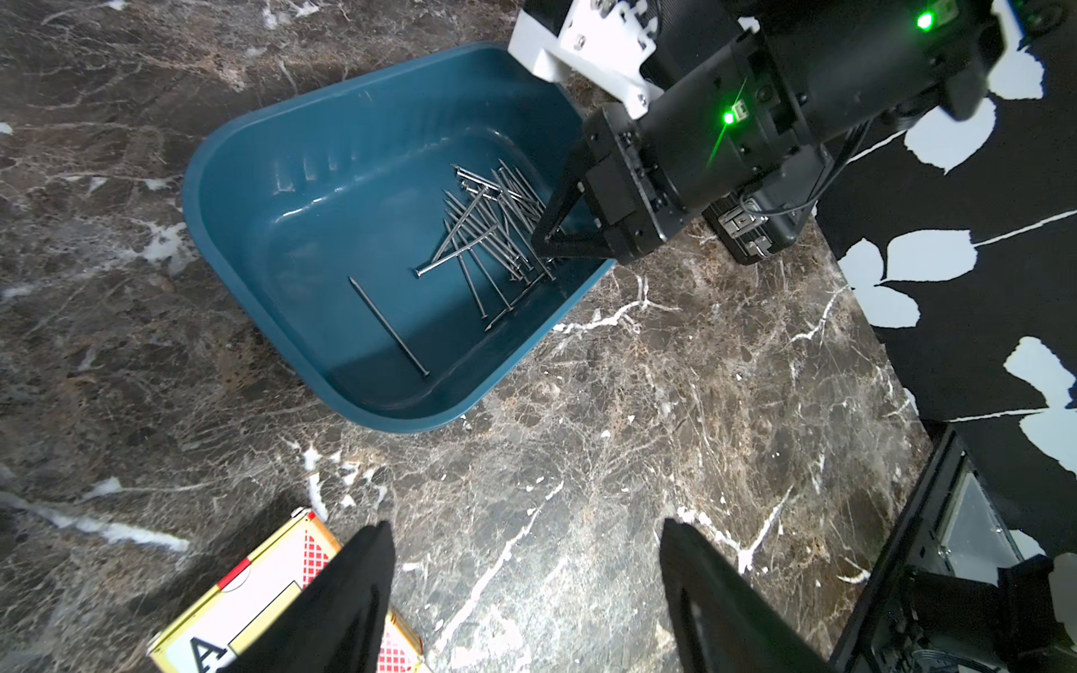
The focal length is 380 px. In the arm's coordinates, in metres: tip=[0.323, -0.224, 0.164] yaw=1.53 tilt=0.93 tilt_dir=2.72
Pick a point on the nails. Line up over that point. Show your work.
Nails: at (495, 233)
Where the gripper would land: (417, 509)
Gap right in the picture ≈ 0.040 m
Gap up in the picture ≈ 0.182 m
Picture right, in the arm's axes = (cos(yaw), sin(yaw)) = (cos(1.53), sin(1.53)) = (0.041, 0.999)
Picture up, in the arm's axes = (-sin(yaw), cos(yaw)) = (-0.999, 0.041)
Move = gap right · picture right + gap up · picture up = 0.040 · (0.041, 0.999) + 0.182 · (-0.999, 0.041) = (-0.180, 0.047) m
Target = tip + move = (0.323, -0.224) + (-0.180, 0.047) = (0.143, -0.177) m
Distance to move = √((-0.180)² + 0.047²) = 0.186 m
Already lined up (within 0.02 m)? 0.186 ≥ 0.02, so no
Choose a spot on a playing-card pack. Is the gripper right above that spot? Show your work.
Playing-card pack: at (262, 594)
Where the gripper would land: (417, 509)
Gap right in the picture ≈ -0.067 m
Gap up in the picture ≈ -0.029 m
Picture right, in the arm's axes = (cos(yaw), sin(yaw)) = (cos(1.53), sin(1.53)) = (0.041, 0.999)
Picture up, in the arm's axes = (-sin(yaw), cos(yaw)) = (-0.999, 0.041)
Move = gap right · picture right + gap up · picture up = -0.067 · (0.041, 0.999) + (-0.029) · (-0.999, 0.041) = (0.026, -0.068) m
Target = tip + move = (0.323, -0.224) + (0.026, -0.068) = (0.349, -0.292) m
Distance to move = √(0.026² + (-0.068)²) = 0.073 m
Lined up (within 0.02 m)? 0.073 ≥ 0.02, so no
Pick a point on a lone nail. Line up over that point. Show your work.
Lone nail: at (388, 326)
Where the gripper would land: (417, 509)
Gap right in the picture ≈ -0.029 m
Gap up in the picture ≈ 0.100 m
Picture right, in the arm's axes = (cos(yaw), sin(yaw)) = (cos(1.53), sin(1.53)) = (0.041, 0.999)
Picture up, in the arm's axes = (-sin(yaw), cos(yaw)) = (-0.999, 0.041)
Move = gap right · picture right + gap up · picture up = -0.029 · (0.041, 0.999) + 0.100 · (-0.999, 0.041) = (-0.101, -0.025) m
Target = tip + move = (0.323, -0.224) + (-0.101, -0.025) = (0.222, -0.249) m
Distance to move = √((-0.101)² + (-0.025)²) = 0.104 m
Already lined up (within 0.02 m)? 0.104 ≥ 0.02, so no
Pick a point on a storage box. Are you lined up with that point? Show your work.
Storage box: at (251, 192)
Where the gripper would land: (417, 509)
Gap right in the picture ≈ -0.106 m
Gap up in the picture ≈ 0.146 m
Picture right, in the arm's axes = (cos(yaw), sin(yaw)) = (cos(1.53), sin(1.53)) = (0.041, 0.999)
Picture up, in the arm's axes = (-sin(yaw), cos(yaw)) = (-0.999, 0.041)
Move = gap right · picture right + gap up · picture up = -0.106 · (0.041, 0.999) + 0.146 · (-0.999, 0.041) = (-0.150, -0.100) m
Target = tip + move = (0.323, -0.224) + (-0.150, -0.100) = (0.173, -0.324) m
Distance to move = √((-0.150)² + (-0.100)²) = 0.180 m
Lined up (within 0.02 m)? 0.180 ≥ 0.02, so no
